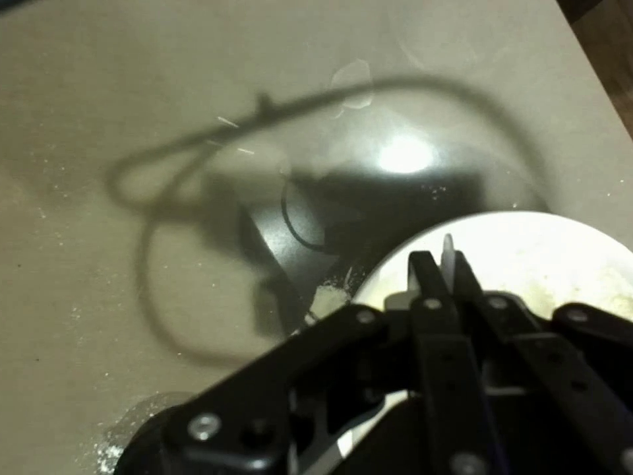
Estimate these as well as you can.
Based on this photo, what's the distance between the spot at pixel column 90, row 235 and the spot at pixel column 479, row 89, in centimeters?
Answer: 24.0 cm
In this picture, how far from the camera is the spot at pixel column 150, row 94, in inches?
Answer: 11.2 in
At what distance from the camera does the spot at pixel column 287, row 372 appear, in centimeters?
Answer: 10.0 cm
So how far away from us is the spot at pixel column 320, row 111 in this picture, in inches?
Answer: 10.9 in
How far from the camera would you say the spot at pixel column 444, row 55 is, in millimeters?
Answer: 267 mm
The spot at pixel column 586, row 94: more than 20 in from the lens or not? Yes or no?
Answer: No
